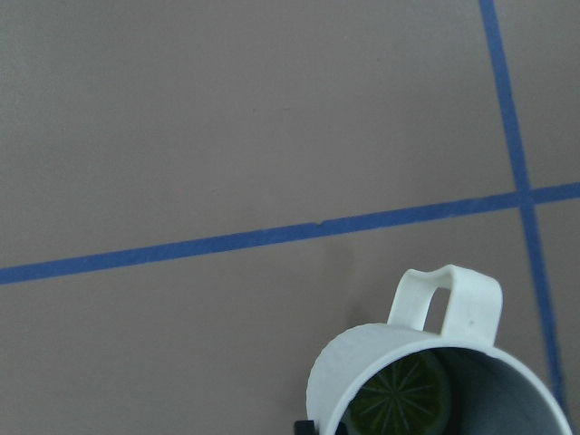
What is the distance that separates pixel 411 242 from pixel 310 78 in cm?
12.6

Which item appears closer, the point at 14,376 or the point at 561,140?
the point at 14,376

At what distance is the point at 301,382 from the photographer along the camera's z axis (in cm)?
26.0

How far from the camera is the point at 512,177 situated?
0.27m

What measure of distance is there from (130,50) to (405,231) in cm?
21.5

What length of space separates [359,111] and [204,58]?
10.7 cm

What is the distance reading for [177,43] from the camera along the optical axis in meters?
0.28

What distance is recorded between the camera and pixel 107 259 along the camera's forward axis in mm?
264

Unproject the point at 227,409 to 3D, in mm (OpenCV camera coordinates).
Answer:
(-39, 115, 257)

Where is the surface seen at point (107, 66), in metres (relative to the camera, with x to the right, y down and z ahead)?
(-0.120, -0.100, 0.275)

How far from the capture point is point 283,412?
0.26 metres

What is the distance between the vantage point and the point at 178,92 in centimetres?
27.5

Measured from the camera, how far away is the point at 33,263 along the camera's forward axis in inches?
10.32

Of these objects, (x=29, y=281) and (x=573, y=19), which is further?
(x=573, y=19)

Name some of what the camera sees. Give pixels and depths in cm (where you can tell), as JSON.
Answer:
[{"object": "lemon slice", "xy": [399, 394], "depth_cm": 20.5}, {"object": "cup", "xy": [381, 358]}]

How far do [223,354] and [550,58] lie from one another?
289mm

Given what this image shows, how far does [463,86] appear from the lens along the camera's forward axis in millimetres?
279
